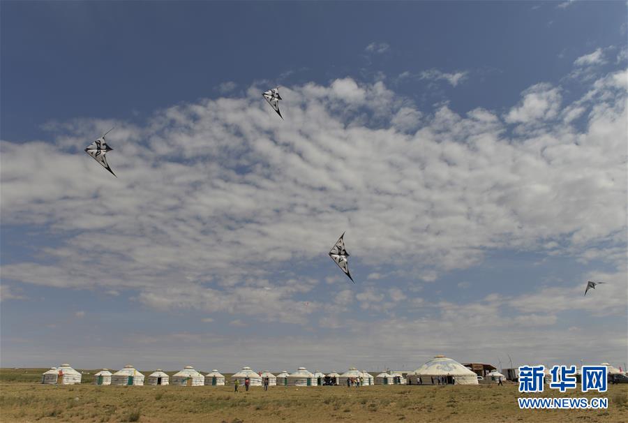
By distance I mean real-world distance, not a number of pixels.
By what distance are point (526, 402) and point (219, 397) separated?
28.8 metres

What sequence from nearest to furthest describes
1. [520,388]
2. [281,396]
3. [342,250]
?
[342,250]
[520,388]
[281,396]

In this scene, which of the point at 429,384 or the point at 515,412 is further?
the point at 429,384

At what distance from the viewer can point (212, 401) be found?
39.9 meters

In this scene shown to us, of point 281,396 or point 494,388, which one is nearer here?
point 281,396

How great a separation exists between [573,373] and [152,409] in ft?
96.6

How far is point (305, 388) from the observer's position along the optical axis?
7031 cm

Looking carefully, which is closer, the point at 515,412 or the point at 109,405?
the point at 515,412

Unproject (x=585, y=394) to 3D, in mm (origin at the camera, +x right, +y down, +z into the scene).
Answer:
(24553, 16548, 39938)

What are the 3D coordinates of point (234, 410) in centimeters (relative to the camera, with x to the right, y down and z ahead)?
(-606, 1511, 3353)

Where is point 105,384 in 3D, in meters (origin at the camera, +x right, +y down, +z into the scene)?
(-34.84, 29.00, 73.94)

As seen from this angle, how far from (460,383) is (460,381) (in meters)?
0.99

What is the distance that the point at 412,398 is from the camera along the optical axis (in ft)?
135

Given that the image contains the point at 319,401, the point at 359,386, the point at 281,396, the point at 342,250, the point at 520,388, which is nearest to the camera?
the point at 342,250

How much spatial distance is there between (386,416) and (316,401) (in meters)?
11.3

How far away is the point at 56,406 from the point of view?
3350 centimetres

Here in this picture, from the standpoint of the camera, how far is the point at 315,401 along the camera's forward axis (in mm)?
39188

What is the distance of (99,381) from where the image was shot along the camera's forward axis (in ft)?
243

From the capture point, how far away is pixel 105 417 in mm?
29125

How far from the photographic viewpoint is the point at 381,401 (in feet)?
126

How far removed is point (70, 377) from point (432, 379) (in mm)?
63097

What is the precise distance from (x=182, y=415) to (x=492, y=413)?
21127 mm

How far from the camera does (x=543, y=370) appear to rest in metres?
28.7
